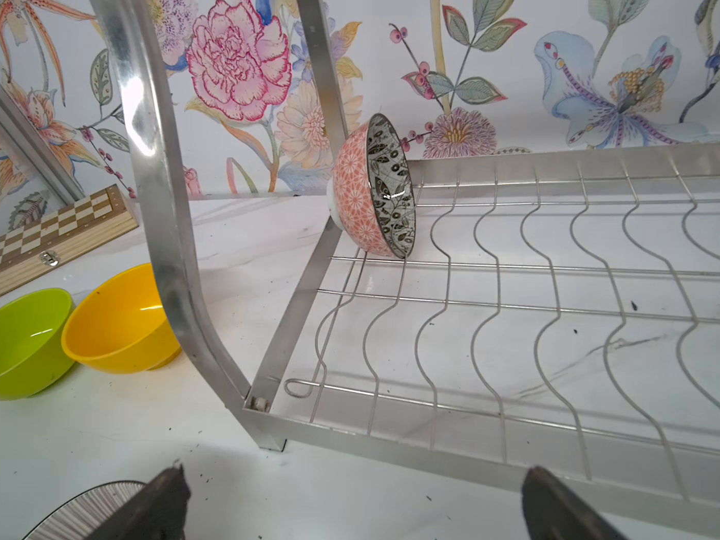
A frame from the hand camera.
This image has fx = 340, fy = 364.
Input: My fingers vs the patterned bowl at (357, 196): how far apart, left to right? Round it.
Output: 1 centimetre right
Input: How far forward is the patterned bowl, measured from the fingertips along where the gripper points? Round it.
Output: 20 centimetres
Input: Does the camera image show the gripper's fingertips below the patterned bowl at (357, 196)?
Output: Yes
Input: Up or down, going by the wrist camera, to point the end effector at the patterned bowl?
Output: Up
